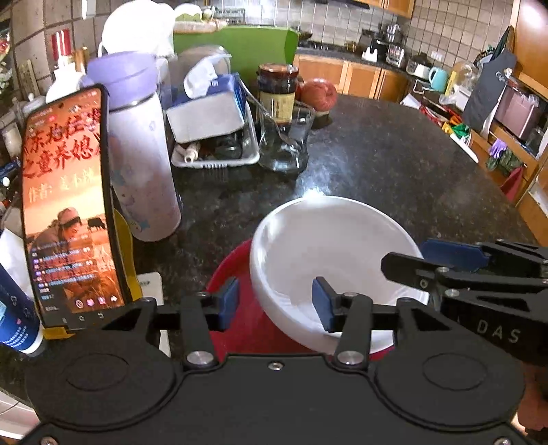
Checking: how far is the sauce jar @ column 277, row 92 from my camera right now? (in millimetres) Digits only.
361
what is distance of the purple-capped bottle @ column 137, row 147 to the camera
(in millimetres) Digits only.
185
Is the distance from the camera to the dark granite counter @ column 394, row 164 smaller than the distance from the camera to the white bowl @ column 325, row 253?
No.
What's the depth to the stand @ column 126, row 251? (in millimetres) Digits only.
143
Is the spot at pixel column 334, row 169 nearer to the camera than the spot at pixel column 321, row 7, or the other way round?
spot at pixel column 334, row 169
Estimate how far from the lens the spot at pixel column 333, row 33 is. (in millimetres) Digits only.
2358
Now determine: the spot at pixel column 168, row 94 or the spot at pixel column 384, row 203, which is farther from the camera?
spot at pixel column 384, row 203
